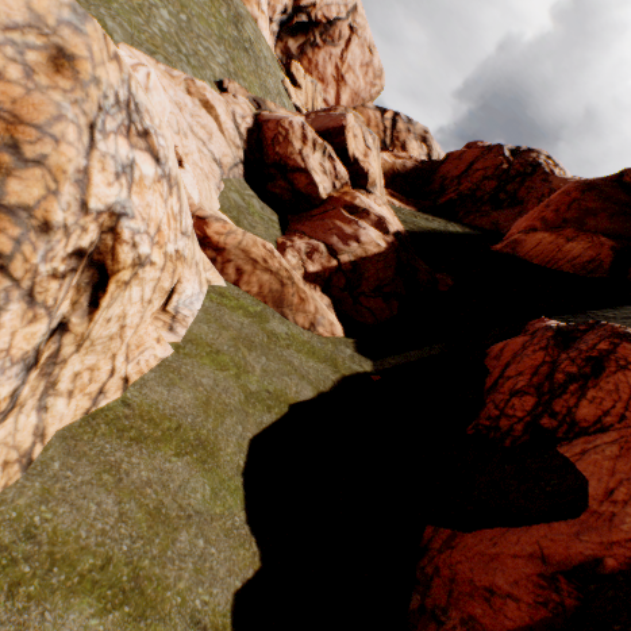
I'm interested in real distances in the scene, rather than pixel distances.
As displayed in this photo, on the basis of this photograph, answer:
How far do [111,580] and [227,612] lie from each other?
2100mm

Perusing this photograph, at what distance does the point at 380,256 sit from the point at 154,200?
1485 centimetres

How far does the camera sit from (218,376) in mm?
11630

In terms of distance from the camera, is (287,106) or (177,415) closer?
(177,415)

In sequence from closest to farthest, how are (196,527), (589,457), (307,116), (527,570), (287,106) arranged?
(196,527)
(527,570)
(589,457)
(307,116)
(287,106)

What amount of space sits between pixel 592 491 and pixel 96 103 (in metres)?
12.1

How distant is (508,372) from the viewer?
13644 mm

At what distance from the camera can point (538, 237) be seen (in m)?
26.4

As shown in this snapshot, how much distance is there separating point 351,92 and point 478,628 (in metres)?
75.0

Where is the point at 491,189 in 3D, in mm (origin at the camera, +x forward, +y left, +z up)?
(43585, -17257, 12622)

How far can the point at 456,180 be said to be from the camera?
4626 cm

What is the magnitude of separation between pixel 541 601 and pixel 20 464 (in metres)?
9.52

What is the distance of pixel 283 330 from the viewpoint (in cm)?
1527

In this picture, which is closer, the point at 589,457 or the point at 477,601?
the point at 477,601

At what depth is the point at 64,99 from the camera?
557cm

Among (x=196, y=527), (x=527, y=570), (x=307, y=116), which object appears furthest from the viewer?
(x=307, y=116)

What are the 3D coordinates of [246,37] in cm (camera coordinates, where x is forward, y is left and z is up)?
(3815, 645, 2572)

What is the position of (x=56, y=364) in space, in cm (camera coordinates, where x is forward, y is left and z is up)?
(700, 435, -80)

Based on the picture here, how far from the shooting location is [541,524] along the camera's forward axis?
9.75 meters

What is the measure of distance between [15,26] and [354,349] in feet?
45.8

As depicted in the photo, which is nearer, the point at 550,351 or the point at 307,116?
the point at 550,351

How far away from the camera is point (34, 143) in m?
5.30

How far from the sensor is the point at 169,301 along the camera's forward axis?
1191 cm
